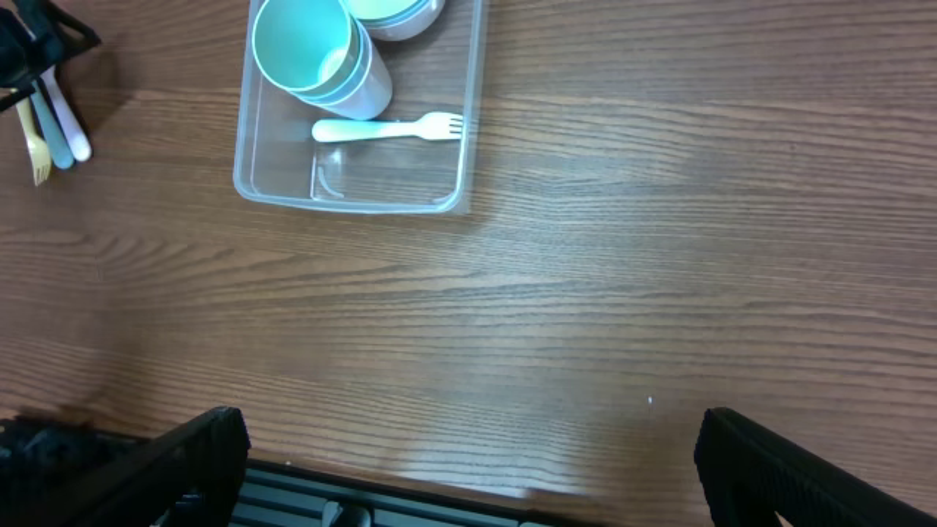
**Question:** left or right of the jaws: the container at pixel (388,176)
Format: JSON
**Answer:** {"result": "left"}

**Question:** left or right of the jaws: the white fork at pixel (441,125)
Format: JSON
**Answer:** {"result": "left"}

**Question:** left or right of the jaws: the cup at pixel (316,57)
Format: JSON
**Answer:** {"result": "left"}

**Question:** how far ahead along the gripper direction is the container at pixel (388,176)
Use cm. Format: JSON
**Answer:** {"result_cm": 37.1}

